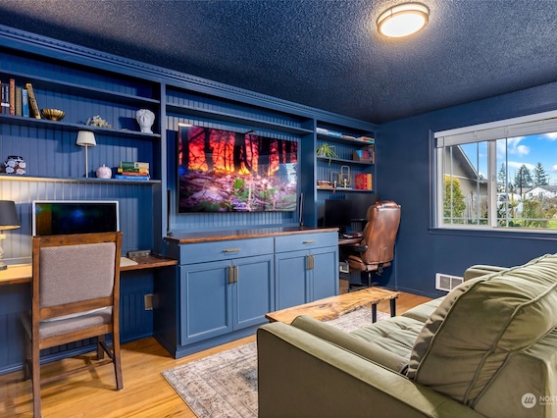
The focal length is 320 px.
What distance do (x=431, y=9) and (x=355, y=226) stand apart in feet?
9.36

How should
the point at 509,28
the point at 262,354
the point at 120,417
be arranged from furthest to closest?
1. the point at 509,28
2. the point at 120,417
3. the point at 262,354

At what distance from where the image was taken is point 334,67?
8.72 feet

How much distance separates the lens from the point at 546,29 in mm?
2107

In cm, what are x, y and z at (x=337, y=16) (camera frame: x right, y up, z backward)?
(37, 119, -195)

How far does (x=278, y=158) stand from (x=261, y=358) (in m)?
2.56

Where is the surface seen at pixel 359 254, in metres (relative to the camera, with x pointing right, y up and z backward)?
(0.95, -0.54, -3.74)

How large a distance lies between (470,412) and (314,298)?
8.27ft

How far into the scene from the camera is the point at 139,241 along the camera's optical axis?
2.76 meters

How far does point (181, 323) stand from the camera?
7.91 feet

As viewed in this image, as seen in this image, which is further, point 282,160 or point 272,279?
point 282,160

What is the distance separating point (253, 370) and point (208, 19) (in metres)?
2.32

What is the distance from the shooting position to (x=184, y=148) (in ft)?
9.42

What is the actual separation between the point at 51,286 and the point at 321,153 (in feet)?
9.84

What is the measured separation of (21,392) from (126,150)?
1808mm

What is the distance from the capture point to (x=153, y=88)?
9.08 feet

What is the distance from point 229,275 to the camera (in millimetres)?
2636

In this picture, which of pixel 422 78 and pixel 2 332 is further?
pixel 422 78

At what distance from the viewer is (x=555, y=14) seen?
6.36 feet

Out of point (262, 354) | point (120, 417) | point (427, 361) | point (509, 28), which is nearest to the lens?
point (427, 361)

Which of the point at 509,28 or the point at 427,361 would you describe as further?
the point at 509,28

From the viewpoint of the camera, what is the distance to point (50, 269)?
175 cm

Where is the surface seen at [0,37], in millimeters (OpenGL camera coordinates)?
(-1778, 1096, -2047)
